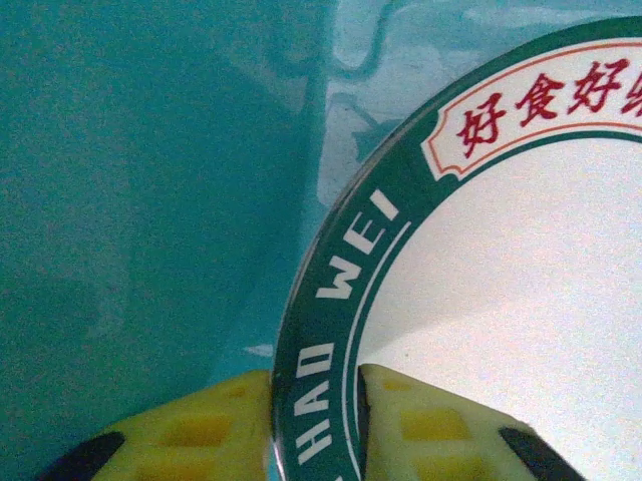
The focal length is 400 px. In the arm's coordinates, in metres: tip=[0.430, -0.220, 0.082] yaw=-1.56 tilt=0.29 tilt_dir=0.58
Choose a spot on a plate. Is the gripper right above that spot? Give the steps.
Plate: at (471, 266)
Spot straight below the gripper: (321, 387)
Gap right in the image ≈ 0.035 m
Gap up in the image ≈ 0.027 m
Image right, in the arm's axes = (cos(yaw), sin(yaw)) = (cos(-1.56), sin(-1.56)) = (0.011, -1.000)
Image up, in the arm's axes = (-sin(yaw), cos(yaw)) = (1.000, 0.011)
Move = gap right · image right + gap up · image up = 0.035 · (0.011, -1.000) + 0.027 · (1.000, 0.011) = (0.027, -0.035) m
Target = tip + move = (0.430, -0.220) + (0.027, -0.035) = (0.457, -0.255) m
Distance to move = √(0.027² + (-0.035)²) = 0.044 m
Lined up (within 0.02 m)? 0.044 ≥ 0.02, so no
